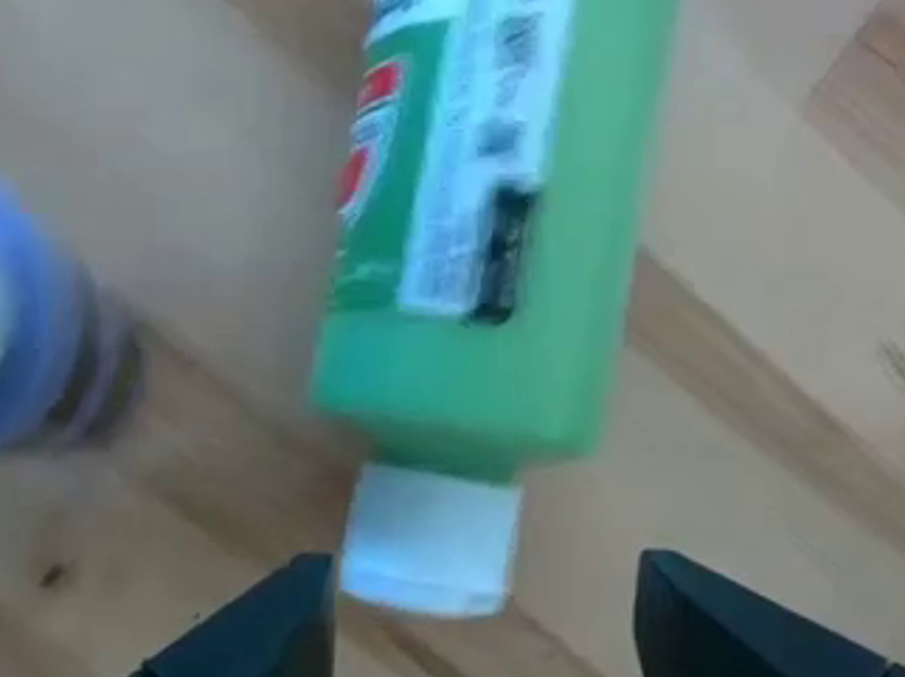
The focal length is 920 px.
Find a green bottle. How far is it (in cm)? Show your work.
Pixel: (521, 32)
Opposite edges: (340, 244), (625, 292)
Apparent span = √((625 − 340)² + (292 − 244)²) = 289 px
True span ≈ 4.4 cm
Distance from the camera = focal length × true span / apparent span = 920 × 4.4 / 289 = 14.0 cm
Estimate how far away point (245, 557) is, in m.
0.175
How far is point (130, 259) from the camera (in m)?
0.170
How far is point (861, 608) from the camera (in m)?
0.192
